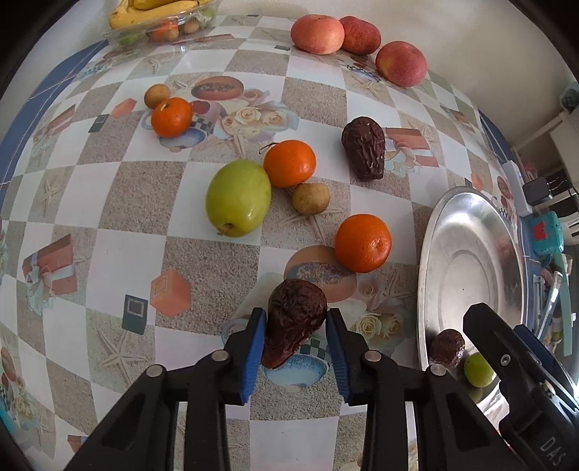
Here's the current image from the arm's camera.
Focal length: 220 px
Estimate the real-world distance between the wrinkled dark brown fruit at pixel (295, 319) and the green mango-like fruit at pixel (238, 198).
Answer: 73 millimetres
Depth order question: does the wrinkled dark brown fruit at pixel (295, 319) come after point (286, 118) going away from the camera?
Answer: no
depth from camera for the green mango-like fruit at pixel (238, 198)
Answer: 117 millimetres
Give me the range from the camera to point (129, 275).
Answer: 127 millimetres
